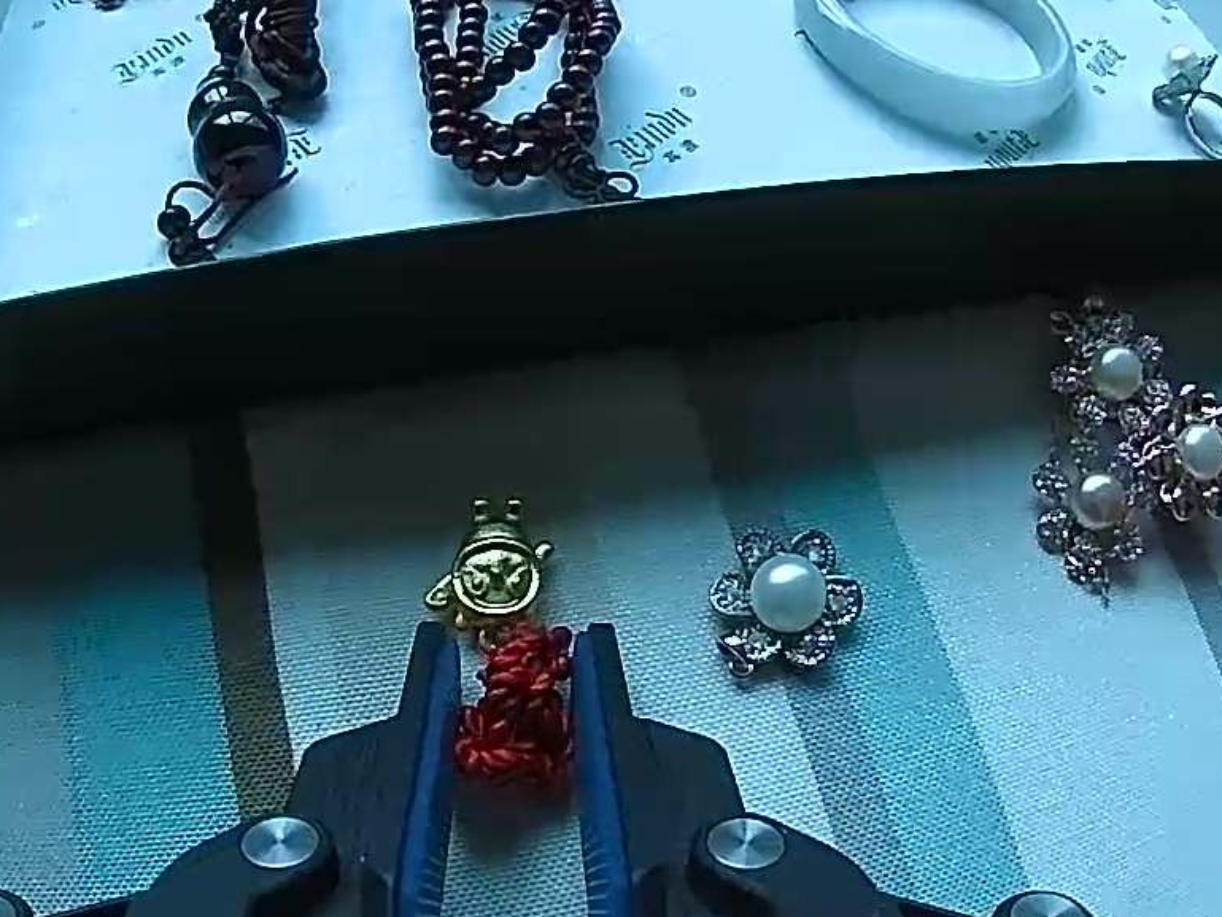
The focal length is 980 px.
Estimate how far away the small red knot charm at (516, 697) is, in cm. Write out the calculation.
Actual span ≈ 2.1 cm
Opposite edges: (507, 786), (525, 623)
Apparent span = √((525 − 507)² + (786 − 623)²) = 164 px
Depth = focal length × actual span ÷ apparent span = 980 × 2.1 ÷ 164 = 12.5 cm
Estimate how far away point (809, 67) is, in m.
0.193
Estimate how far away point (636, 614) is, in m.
0.133
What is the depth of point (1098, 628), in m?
0.131
